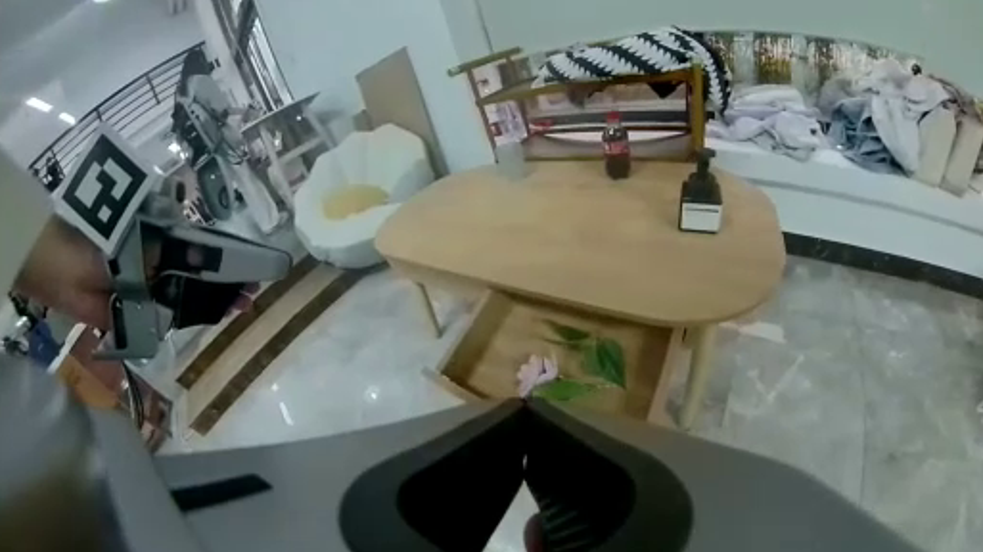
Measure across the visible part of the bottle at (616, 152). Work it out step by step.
True size ≈ 15.0 cm
Opposite edges: (611, 111), (620, 176)
Apparent size = sqrt((620 - 611)^2 + (176 - 111)^2) = 66 px
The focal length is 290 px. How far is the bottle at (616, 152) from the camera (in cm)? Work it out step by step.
Distance = focal length * true size / apparent size = 290 * 15.0 / 66 = 65.9 cm
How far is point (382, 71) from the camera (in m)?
1.400
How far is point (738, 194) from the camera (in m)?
0.517
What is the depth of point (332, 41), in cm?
144.1
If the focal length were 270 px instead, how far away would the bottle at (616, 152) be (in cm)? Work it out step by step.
Distance = focal length * true size / apparent size = 270 * 15.0 / 66 = 61.4 cm
